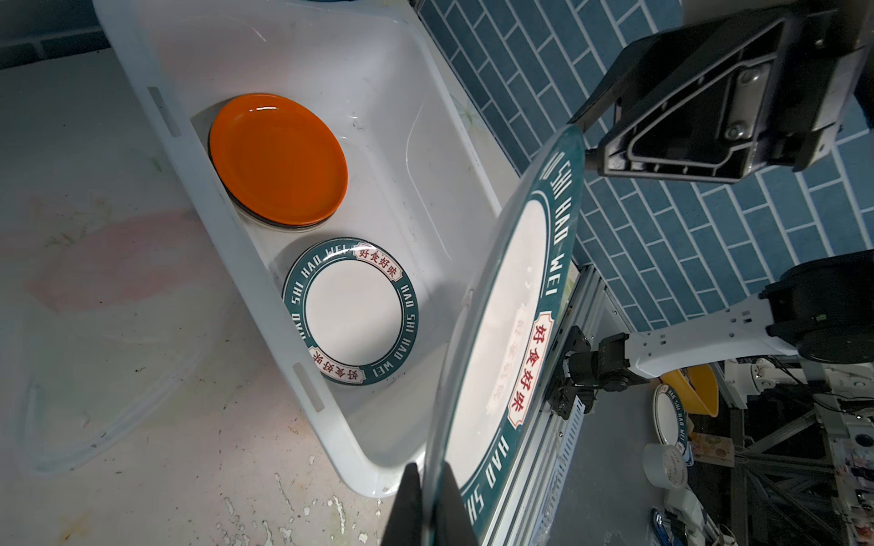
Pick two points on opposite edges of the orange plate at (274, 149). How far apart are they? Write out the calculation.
True span ≈ 14.3 cm
Edge pixels: (244, 208), (312, 113)
Apparent span = √((312 − 244)² + (208 − 113)²) = 117 px
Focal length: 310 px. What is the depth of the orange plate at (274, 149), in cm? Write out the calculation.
Distance = focal length × true span / apparent span = 310 × 14.3 / 117 = 37.9 cm
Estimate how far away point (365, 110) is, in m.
0.46
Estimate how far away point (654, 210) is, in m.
0.68
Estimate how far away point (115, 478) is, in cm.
26.4
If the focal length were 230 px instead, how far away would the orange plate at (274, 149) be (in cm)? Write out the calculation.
Distance = focal length × true span / apparent span = 230 × 14.3 / 117 = 28.1 cm
